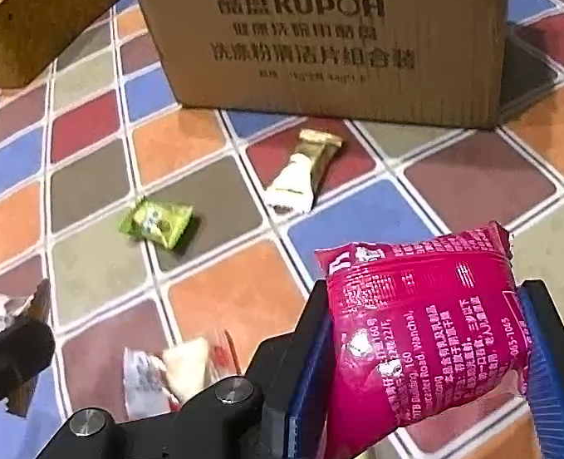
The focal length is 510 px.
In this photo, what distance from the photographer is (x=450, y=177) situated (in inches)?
10.96

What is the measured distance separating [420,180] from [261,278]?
105 millimetres

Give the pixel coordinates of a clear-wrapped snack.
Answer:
(177,369)

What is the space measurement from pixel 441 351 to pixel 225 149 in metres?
0.27

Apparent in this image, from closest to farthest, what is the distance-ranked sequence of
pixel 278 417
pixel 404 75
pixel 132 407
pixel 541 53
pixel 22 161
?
pixel 278 417 < pixel 132 407 < pixel 404 75 < pixel 541 53 < pixel 22 161

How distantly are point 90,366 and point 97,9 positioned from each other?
1.428ft

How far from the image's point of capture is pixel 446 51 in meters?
0.25

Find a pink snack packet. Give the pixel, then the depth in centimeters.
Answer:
[426, 336], 9.5 centimeters

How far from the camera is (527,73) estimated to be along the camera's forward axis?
0.32 m

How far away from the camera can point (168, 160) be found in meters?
0.35

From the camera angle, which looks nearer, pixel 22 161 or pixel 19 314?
pixel 19 314

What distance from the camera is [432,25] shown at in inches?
9.58

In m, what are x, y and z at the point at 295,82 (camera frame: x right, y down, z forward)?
(0.007, -0.091, 0.314)

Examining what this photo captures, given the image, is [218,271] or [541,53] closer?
[218,271]

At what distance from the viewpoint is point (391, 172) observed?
29.3 cm

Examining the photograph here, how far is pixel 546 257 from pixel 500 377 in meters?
0.16

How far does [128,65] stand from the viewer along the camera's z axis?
44.7 cm

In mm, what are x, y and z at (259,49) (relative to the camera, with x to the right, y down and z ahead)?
(-17, -108, 303)

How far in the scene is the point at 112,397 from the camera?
0.814ft
